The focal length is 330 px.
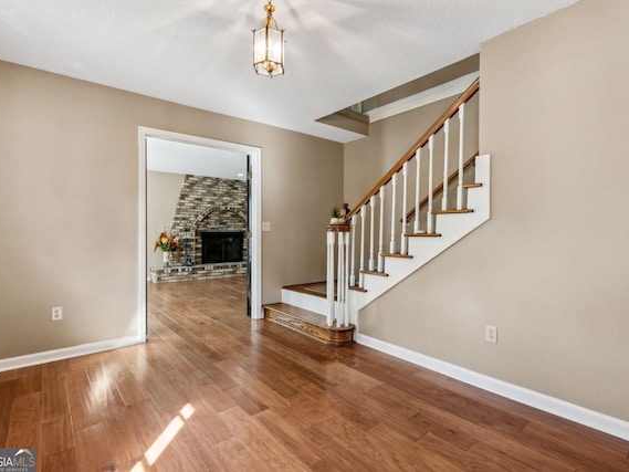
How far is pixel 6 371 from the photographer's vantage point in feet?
8.55

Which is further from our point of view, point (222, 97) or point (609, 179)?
point (222, 97)

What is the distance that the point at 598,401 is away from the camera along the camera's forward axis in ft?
6.02

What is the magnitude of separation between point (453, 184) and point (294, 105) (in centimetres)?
184

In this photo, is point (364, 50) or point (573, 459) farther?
point (364, 50)

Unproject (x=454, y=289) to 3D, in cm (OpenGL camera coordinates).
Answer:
(108, -41, -248)

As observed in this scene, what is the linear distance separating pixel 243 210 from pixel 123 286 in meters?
5.69

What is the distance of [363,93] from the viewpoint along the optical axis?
3.24 meters

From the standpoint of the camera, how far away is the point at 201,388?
233 cm

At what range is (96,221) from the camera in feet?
9.89

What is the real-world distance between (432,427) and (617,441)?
0.96 meters

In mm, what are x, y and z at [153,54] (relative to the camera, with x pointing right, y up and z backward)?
(-1238, 1392, -2520)

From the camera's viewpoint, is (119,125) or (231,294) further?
(231,294)

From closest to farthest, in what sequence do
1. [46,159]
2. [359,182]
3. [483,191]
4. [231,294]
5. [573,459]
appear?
[573,459]
[483,191]
[46,159]
[359,182]
[231,294]

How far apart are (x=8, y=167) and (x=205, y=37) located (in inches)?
75.6

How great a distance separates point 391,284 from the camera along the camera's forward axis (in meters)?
2.92

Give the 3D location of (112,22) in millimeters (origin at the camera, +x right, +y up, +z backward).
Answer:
(-1318, 1392, -2144)

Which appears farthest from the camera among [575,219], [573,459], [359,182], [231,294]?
[231,294]

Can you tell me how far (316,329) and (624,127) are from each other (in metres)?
2.79

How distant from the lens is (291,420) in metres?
1.93

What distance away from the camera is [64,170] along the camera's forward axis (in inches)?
113

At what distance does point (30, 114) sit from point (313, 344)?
3.17 m

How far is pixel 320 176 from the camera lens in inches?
183
